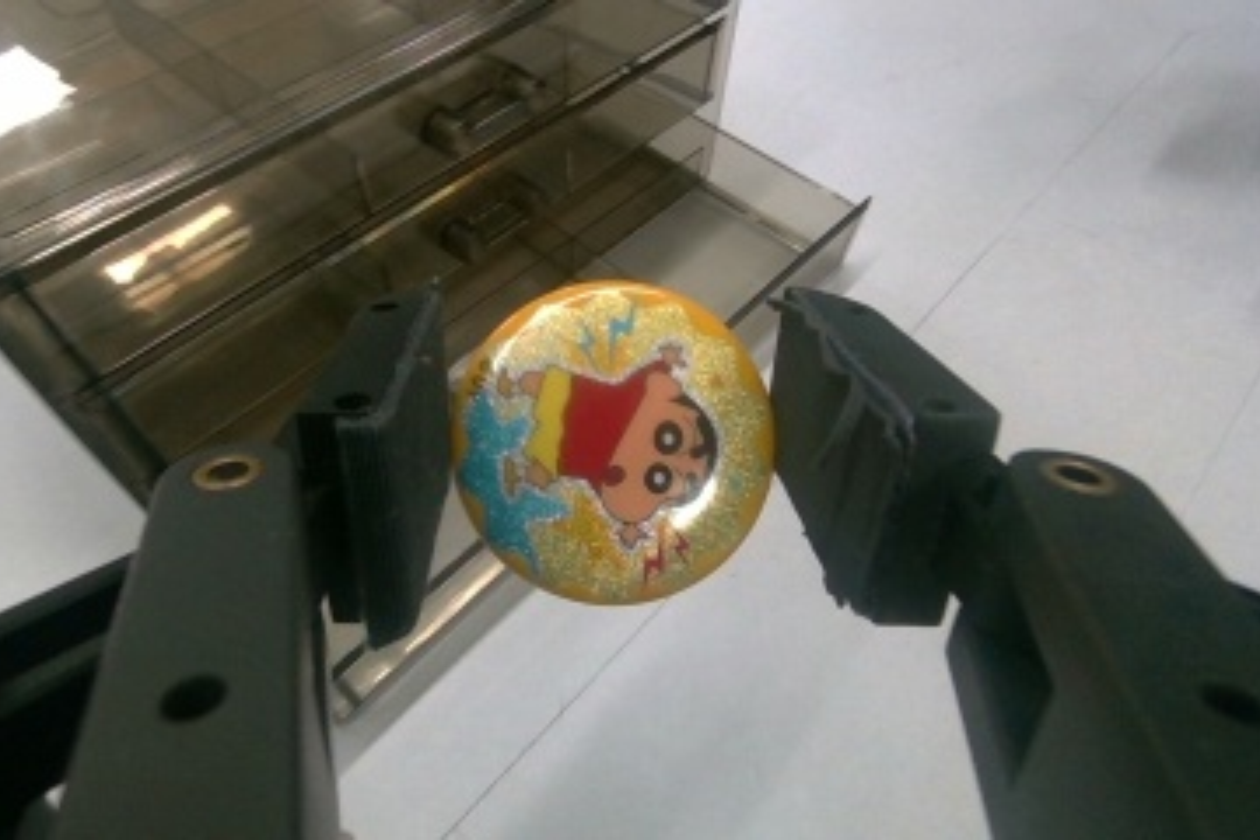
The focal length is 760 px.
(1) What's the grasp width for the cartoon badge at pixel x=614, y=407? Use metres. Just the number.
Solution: 0.042
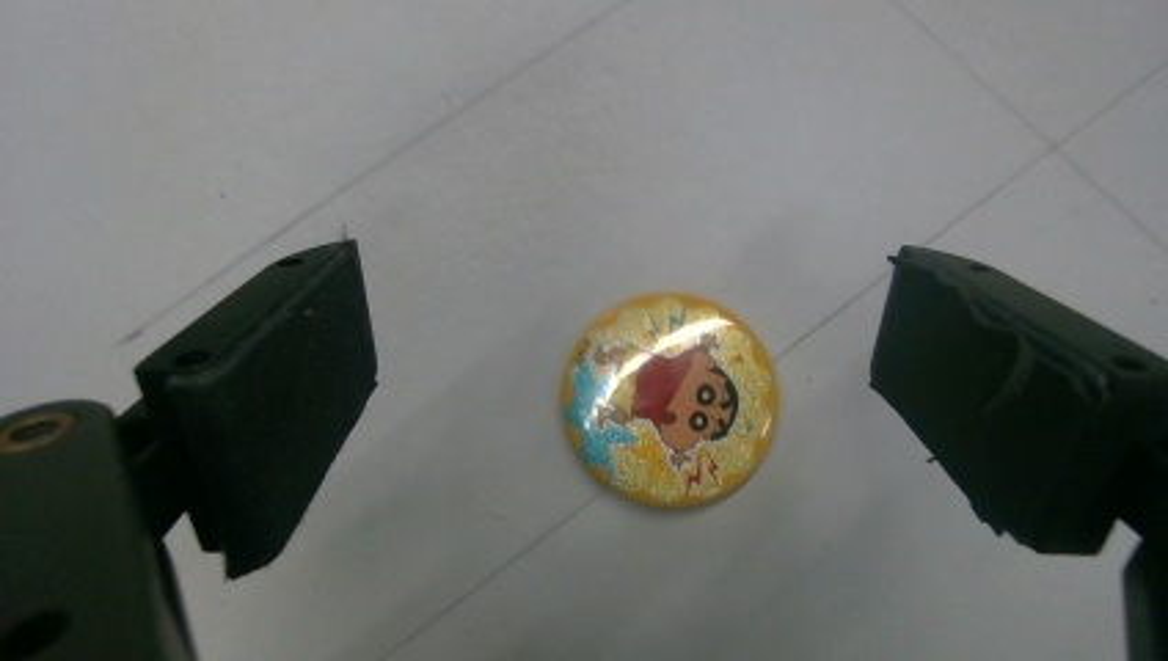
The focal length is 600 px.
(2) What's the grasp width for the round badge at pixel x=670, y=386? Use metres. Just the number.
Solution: 0.044
